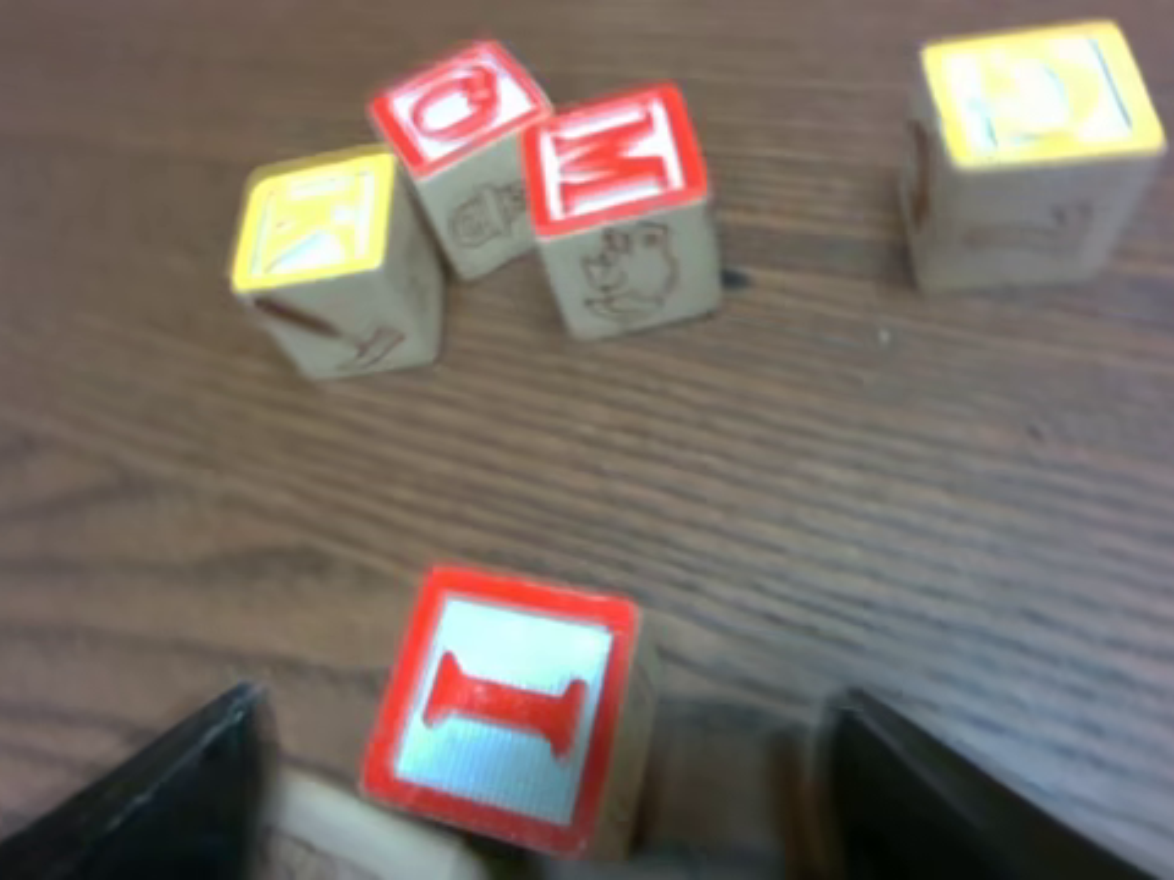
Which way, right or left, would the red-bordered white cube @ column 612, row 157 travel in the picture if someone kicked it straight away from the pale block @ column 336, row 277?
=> right
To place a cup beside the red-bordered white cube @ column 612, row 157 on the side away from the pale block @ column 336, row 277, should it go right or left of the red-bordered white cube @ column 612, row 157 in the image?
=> right
